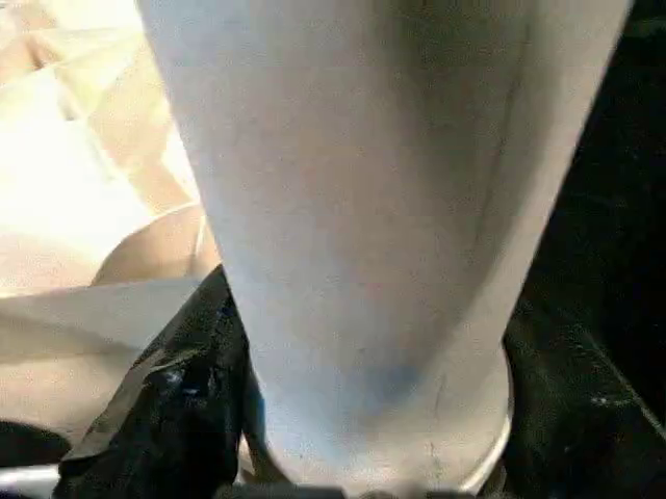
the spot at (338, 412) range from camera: 6.9 cm
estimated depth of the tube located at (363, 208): 4.5 cm
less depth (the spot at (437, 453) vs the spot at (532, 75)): The spot at (532, 75)
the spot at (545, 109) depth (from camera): 4.2 cm
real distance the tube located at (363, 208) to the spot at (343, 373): 2.9 cm
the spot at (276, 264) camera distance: 5.3 cm
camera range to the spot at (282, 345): 6.3 cm
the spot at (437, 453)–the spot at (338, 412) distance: 2.1 cm
